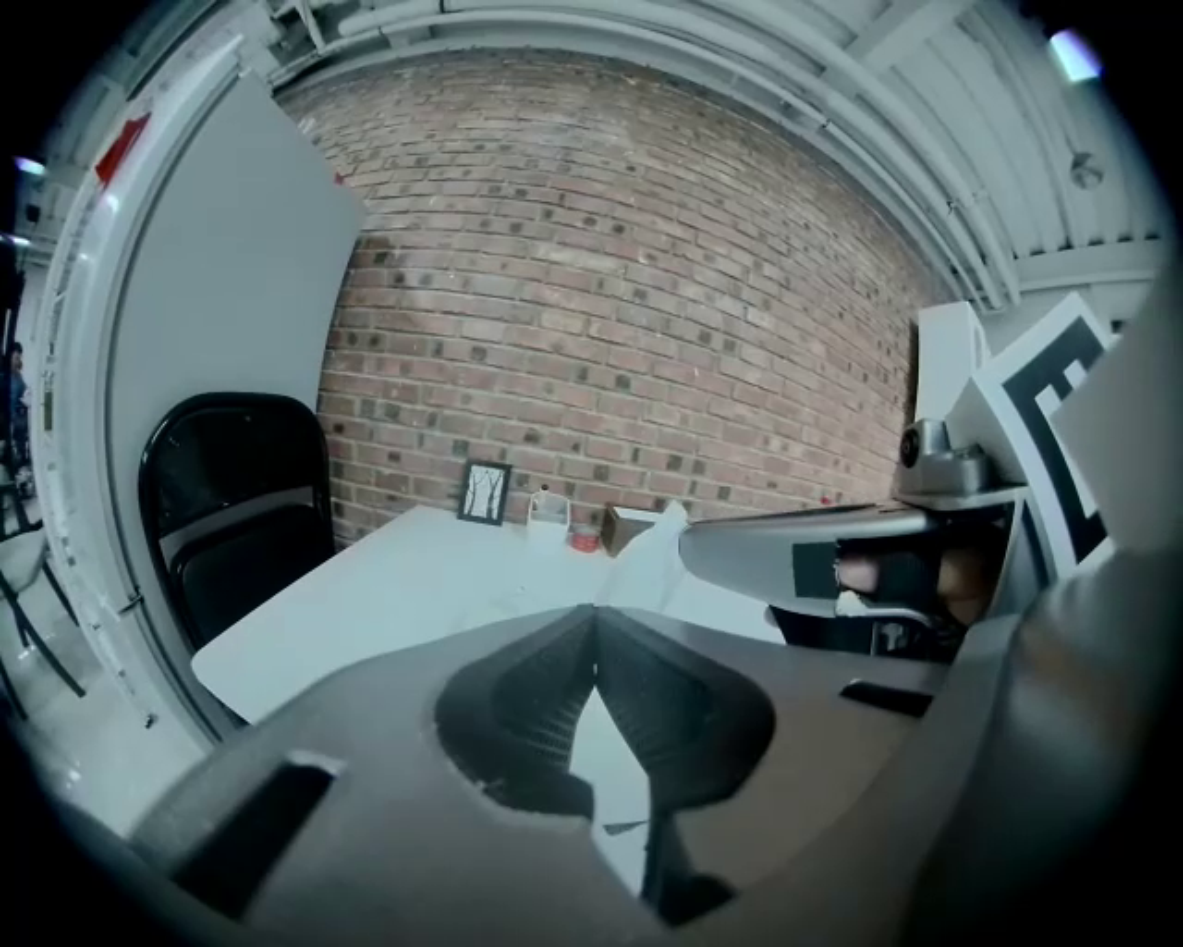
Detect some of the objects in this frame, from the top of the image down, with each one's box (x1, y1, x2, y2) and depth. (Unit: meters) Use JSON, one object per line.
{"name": "black picture frame", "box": [457, 461, 512, 525], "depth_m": 0.653}
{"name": "brown wooden box", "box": [601, 503, 656, 557], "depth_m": 0.603}
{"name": "red candle", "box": [571, 525, 599, 553], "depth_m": 0.617}

